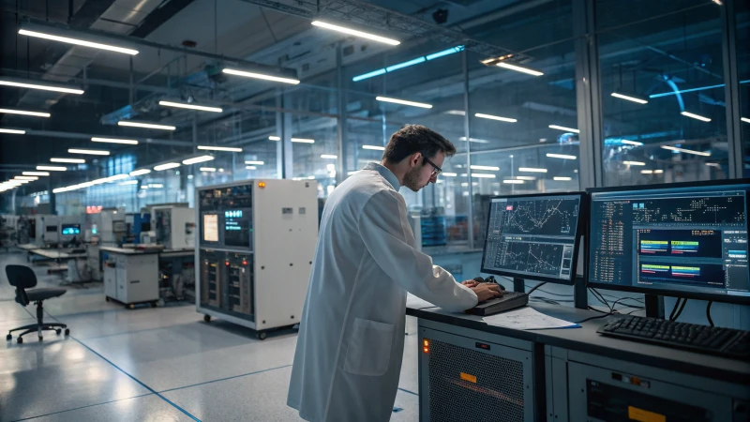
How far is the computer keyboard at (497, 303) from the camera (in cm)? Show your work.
Opposite edges: (465, 312), (528, 295)
True size ≈ 25.6 cm
Apparent size = √((528 − 465)² + (312 − 295)²) = 65 px
Focal length ≈ 490 px
Depth = focal length × true size / apparent size = 490 × 25.6 / 65 = 193.0 cm
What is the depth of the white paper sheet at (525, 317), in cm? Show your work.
Opposite edges: (485, 322), (575, 323)
True size ≈ 32.4 cm
Apparent size = √((575 − 485)² + (323 − 322)²) = 90 px
Depth = focal length × true size / apparent size = 490 × 32.4 / 90 = 176.4 cm
